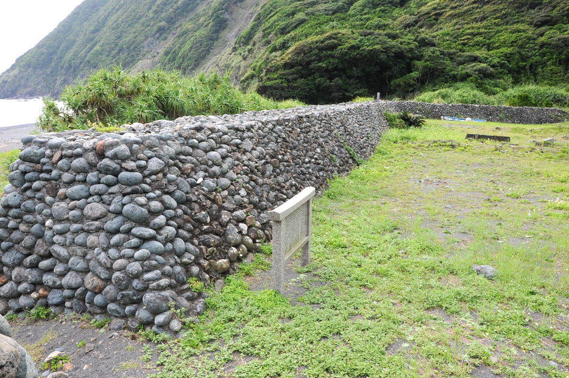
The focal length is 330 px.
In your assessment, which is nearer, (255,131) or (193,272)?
(193,272)

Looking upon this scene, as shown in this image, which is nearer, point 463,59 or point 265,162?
point 265,162

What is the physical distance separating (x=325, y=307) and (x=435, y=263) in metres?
1.64

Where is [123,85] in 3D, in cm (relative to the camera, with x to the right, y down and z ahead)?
(-378, -243, 771)

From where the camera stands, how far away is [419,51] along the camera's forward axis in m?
35.6

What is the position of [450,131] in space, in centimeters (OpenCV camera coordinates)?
(814, -281, 1612)

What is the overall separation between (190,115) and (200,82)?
1.94m

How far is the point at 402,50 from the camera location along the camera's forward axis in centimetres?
3444

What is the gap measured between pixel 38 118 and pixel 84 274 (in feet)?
19.7

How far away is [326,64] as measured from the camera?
33.7 m

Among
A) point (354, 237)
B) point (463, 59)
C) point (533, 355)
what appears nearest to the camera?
point (533, 355)

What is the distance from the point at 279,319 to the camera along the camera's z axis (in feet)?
9.93

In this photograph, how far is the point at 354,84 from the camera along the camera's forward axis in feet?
112

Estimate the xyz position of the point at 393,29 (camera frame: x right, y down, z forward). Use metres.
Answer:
(13.22, -19.40, 40.00)

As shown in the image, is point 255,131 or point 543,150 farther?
point 543,150

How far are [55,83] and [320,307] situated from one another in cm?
8565

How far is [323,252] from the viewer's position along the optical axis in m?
4.34

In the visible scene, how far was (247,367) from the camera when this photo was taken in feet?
7.95

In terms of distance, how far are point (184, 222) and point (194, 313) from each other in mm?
921

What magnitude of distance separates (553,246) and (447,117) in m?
21.1

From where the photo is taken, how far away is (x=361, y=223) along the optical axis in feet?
17.2

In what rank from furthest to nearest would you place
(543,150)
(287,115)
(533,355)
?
(543,150)
(287,115)
(533,355)

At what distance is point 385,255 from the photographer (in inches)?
165
